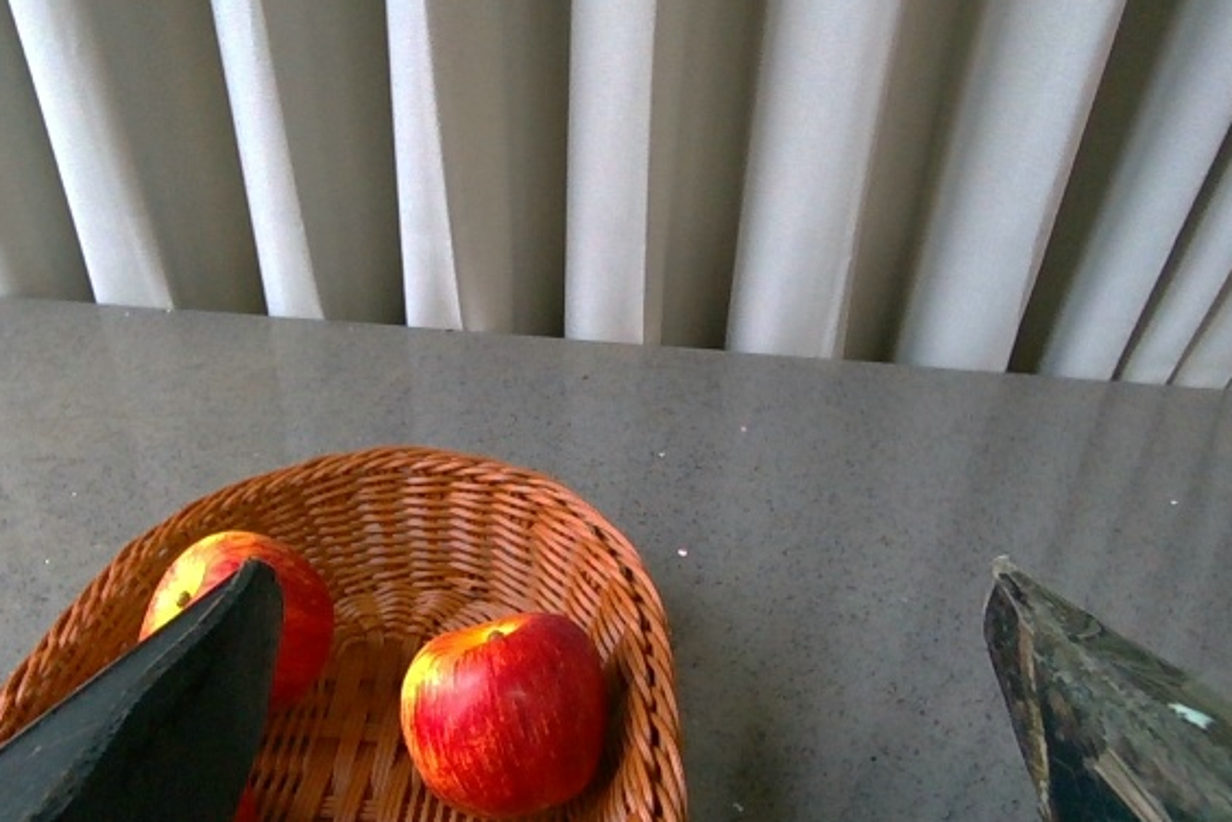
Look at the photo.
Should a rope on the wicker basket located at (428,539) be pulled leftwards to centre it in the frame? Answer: no
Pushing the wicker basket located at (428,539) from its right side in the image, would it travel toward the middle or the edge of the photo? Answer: the edge
